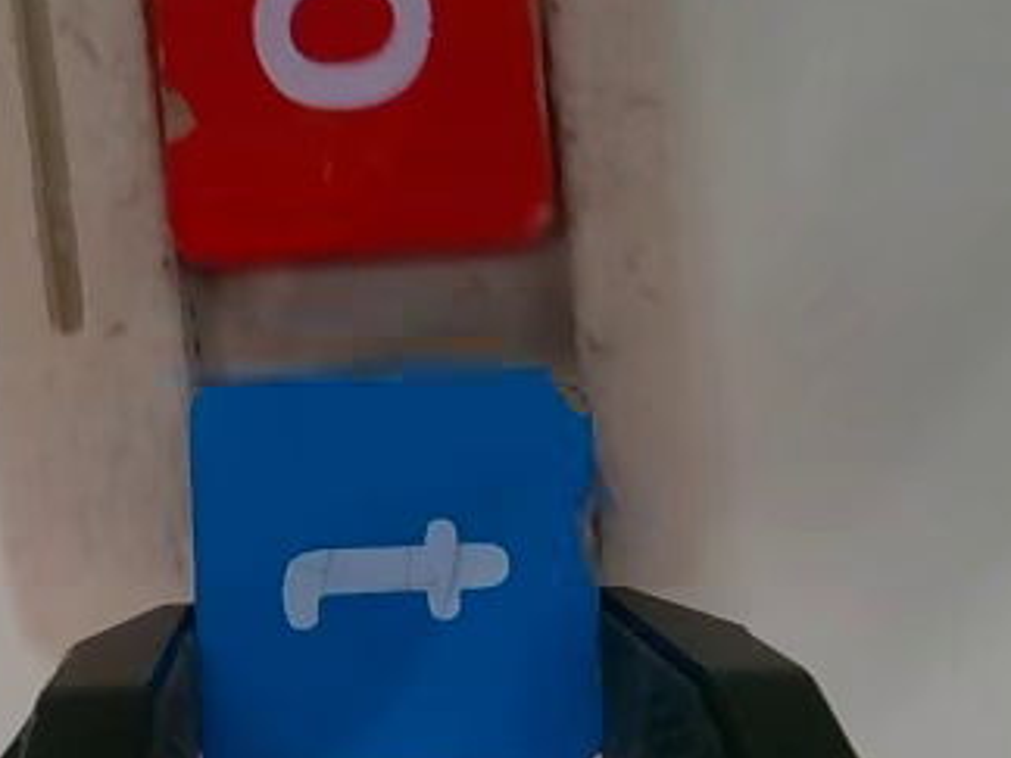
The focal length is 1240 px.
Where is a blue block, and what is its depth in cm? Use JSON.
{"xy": [397, 612], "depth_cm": 9.4}
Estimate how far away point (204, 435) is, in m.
0.096
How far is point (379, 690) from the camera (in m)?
0.094
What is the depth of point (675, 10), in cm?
11.0
